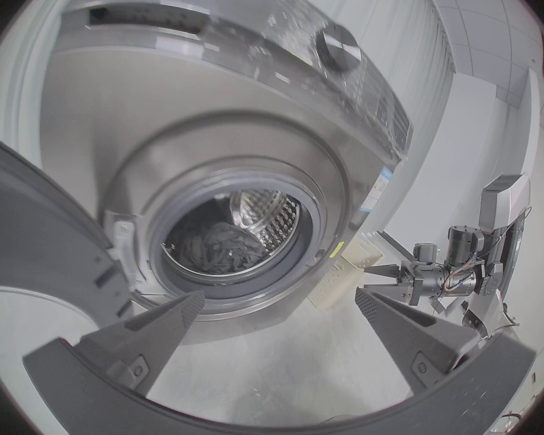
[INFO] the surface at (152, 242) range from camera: 0.184 m.
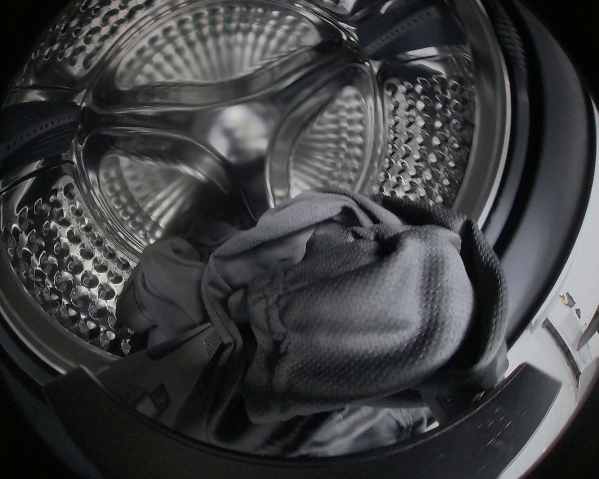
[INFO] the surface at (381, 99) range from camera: 0.217 m.
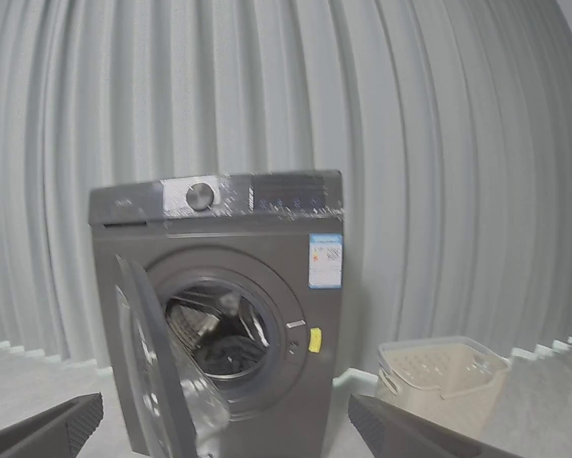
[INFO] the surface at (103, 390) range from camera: 0.859 m.
